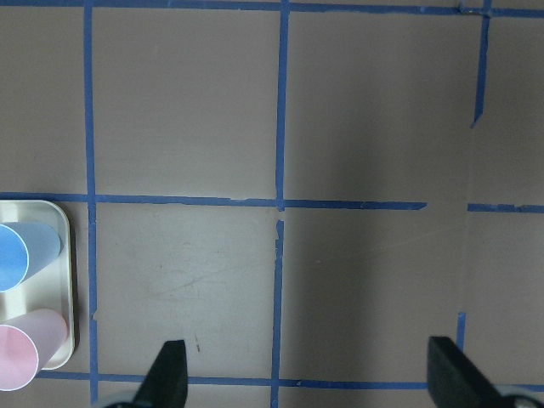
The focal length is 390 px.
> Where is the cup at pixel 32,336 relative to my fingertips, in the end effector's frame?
28.3 centimetres to the left; 11.8 centimetres down; 26.3 centimetres forward
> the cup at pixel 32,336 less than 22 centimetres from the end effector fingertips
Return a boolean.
false
